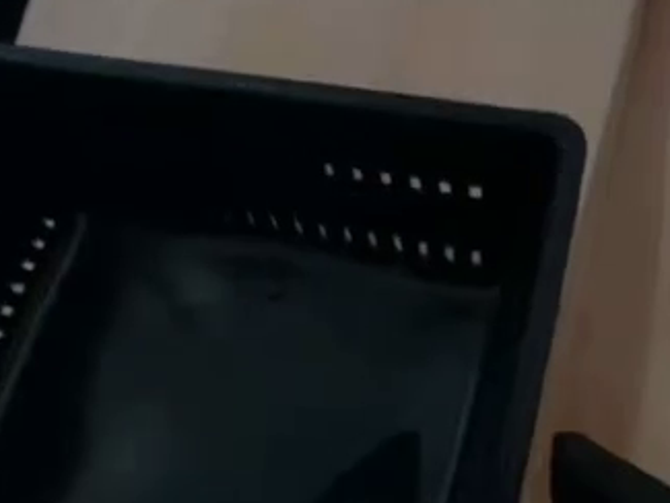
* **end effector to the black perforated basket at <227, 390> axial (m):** 0.09
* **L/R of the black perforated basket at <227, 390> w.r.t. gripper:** left
